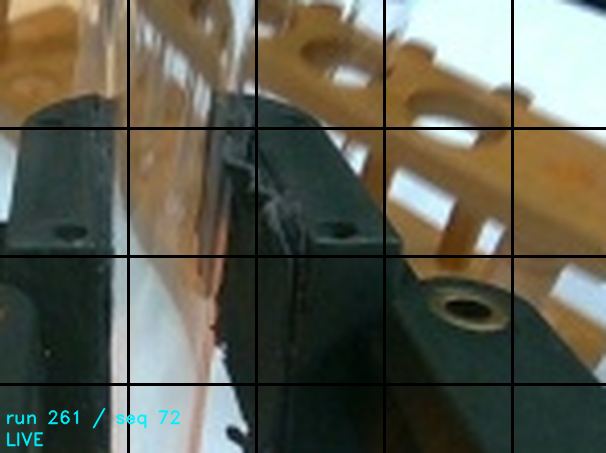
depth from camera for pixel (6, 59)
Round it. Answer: about 0.32 metres
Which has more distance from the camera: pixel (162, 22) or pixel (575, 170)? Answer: pixel (575, 170)
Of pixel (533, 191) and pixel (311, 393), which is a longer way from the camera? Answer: pixel (533, 191)
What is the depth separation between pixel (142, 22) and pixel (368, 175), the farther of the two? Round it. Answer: about 0.21 metres
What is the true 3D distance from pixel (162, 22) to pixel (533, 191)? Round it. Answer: about 0.14 metres
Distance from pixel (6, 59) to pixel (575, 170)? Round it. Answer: about 0.21 metres
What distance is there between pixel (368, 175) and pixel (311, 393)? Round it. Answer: about 0.21 metres
